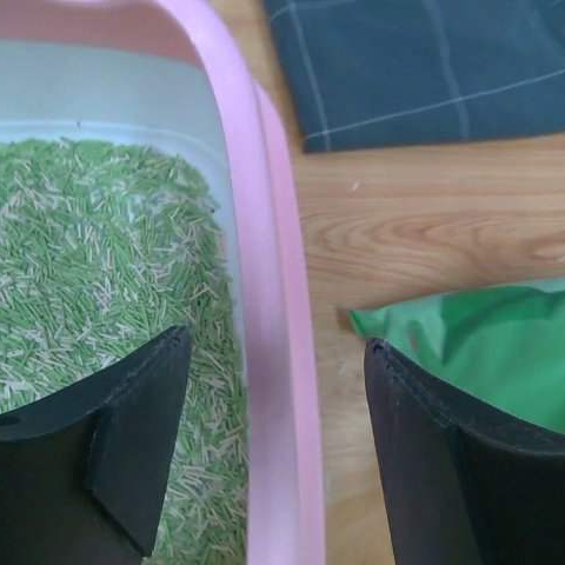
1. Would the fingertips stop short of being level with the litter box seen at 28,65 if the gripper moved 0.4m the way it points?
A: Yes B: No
B: No
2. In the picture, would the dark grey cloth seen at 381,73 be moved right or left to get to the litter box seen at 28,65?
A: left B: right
A: left
